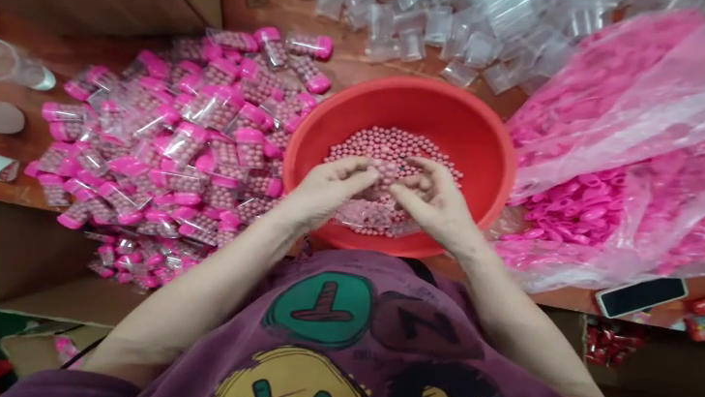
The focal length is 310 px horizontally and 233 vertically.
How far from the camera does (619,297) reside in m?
1.891

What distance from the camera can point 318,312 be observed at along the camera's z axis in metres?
0.189

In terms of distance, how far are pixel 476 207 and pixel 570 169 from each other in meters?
0.140

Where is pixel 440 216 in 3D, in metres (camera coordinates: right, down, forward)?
(0.093, 0.025, 0.326)

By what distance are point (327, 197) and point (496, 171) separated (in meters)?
0.291

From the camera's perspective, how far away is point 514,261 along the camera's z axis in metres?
0.561

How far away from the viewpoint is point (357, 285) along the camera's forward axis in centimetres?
23.0

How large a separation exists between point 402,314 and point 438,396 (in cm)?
9.6

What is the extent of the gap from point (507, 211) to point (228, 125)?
0.504 meters

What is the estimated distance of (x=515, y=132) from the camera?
51.2 cm

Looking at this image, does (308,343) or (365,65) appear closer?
(308,343)

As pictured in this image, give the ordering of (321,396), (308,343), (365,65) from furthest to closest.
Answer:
(365,65)
(308,343)
(321,396)

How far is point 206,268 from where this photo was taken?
27.8 centimetres

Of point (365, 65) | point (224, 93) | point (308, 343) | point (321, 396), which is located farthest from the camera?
point (365, 65)

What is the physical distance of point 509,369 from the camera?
0.598 feet

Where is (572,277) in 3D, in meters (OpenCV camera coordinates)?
(0.393, 0.186, 0.527)

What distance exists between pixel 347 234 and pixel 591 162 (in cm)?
37.1

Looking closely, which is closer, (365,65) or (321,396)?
(321,396)

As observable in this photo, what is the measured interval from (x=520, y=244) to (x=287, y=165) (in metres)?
0.447

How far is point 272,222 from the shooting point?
0.982ft

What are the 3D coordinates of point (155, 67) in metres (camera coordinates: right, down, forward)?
(-0.286, -0.245, 0.494)

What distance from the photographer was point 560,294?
1.897 feet

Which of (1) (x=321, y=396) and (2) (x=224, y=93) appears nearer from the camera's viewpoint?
(1) (x=321, y=396)
